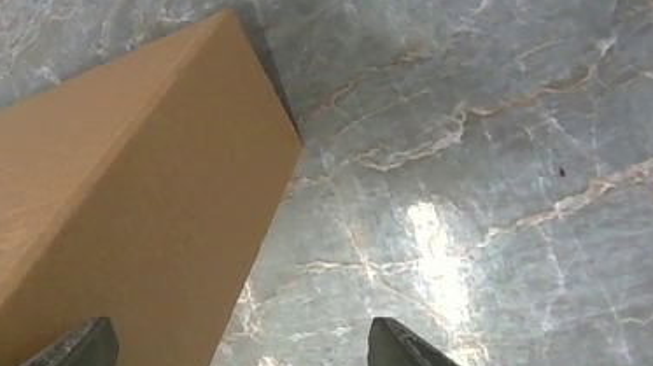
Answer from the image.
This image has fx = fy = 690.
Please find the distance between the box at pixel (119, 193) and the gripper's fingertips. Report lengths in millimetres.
51 mm
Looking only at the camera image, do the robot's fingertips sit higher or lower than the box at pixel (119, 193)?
lower
